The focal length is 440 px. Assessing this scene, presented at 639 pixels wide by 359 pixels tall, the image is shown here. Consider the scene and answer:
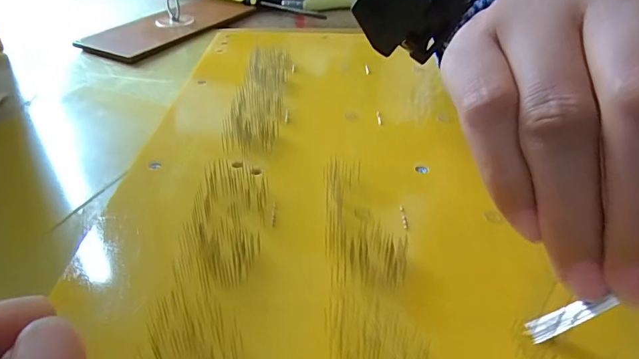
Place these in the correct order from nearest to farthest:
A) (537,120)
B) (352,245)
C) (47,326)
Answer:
(47,326) < (537,120) < (352,245)

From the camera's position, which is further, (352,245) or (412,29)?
(412,29)

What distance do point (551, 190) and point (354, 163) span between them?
84 millimetres

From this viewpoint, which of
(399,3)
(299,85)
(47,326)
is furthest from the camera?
(299,85)

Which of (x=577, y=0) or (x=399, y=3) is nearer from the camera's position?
(x=577, y=0)

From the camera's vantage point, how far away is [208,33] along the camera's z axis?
448 mm

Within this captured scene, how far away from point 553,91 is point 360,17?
0.410 feet

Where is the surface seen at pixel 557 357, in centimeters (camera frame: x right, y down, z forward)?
(6.2, 4.7, 11.8)

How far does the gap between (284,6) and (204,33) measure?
0.111 m

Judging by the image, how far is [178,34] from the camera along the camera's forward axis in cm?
43.5

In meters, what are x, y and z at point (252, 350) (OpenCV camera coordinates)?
(-0.018, 0.046, 0.115)

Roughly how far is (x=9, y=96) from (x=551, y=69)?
387 millimetres

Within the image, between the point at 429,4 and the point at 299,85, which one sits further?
the point at 299,85

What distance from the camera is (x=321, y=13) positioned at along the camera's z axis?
0.507 m

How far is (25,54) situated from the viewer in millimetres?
955

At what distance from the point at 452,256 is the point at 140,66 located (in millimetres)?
333

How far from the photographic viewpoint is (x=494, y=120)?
0.363ft

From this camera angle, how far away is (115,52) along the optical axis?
38.9 centimetres

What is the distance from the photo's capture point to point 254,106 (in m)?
0.235

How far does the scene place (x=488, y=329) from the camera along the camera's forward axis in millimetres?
123

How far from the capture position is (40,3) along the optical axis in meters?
0.879

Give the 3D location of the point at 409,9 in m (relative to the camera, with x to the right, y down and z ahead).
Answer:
(0.042, -0.079, 0.207)

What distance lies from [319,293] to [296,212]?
0.041 meters
